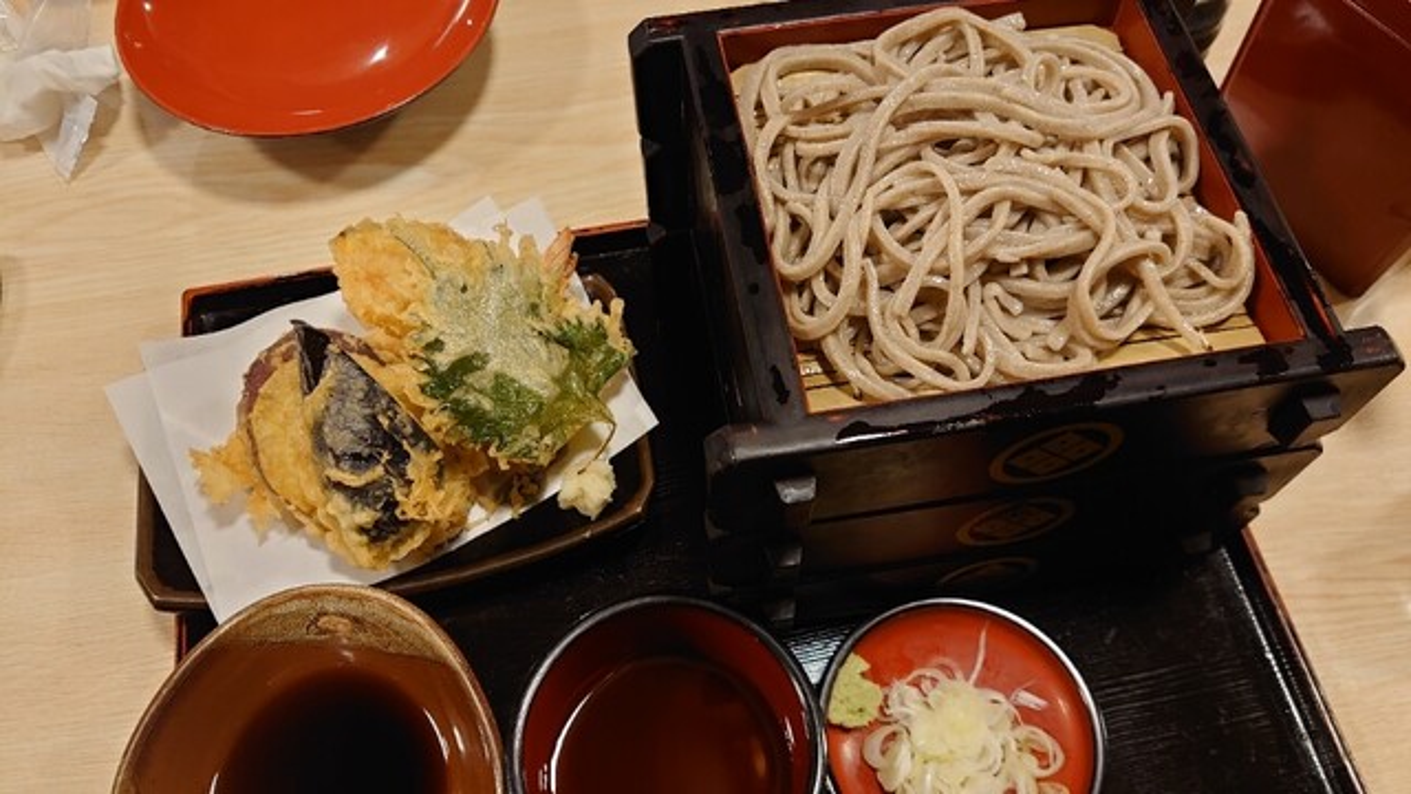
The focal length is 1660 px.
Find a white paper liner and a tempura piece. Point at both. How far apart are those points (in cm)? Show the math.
White paper liner: at (208, 420), depth ≈ 62.3 cm
Tempura piece: at (483, 336), depth ≈ 59.4 cm
Offset in the image plane ≈ 11.2 cm
Depth offset = 62.3 - 59.4 = 2.9 cm
Straight-line distance = √(offset in the image plane² + depth offset²) = √(11.2² + 2.9²) = 11.6 cm
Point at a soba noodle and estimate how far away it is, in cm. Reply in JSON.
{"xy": [982, 204], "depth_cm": 55.5}
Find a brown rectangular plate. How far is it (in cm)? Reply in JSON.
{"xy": [442, 570], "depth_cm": 59.4}
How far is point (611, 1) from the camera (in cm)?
76.1
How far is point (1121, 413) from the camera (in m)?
0.500
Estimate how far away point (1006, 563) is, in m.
0.594
